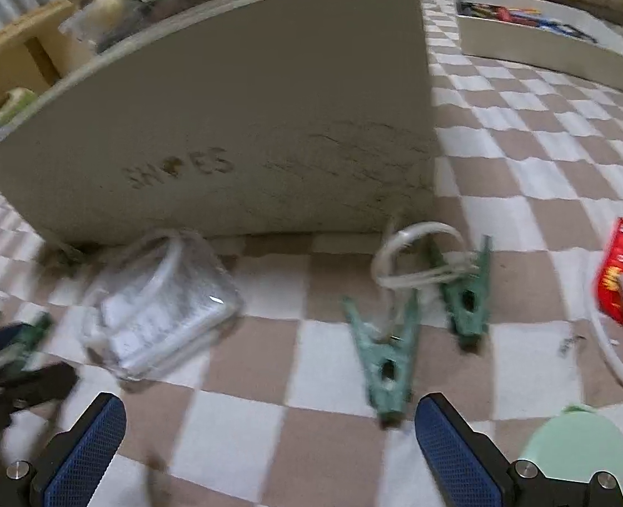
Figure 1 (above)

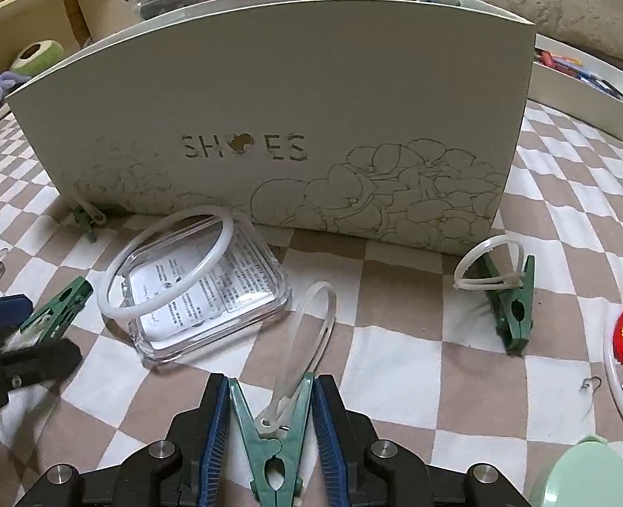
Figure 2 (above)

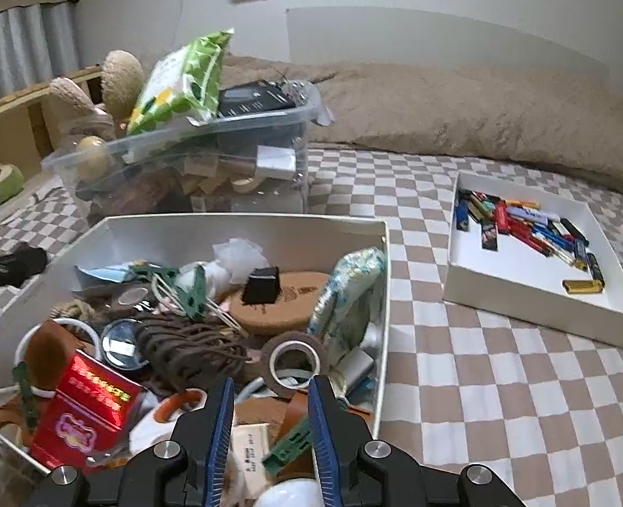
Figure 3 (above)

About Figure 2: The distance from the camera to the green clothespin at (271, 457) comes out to 9.5 cm.
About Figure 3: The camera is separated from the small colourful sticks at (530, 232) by 46.5 cm.
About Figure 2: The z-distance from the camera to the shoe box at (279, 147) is 14.7 cm.
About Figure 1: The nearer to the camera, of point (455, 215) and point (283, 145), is point (283, 145).
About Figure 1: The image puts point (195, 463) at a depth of 10.4 cm.
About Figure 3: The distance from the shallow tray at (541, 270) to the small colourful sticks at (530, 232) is 9.2 cm.
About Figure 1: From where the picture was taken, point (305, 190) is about 15.4 cm away.
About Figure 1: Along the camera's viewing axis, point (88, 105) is 12.5 cm out.
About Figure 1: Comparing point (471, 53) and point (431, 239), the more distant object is point (471, 53).
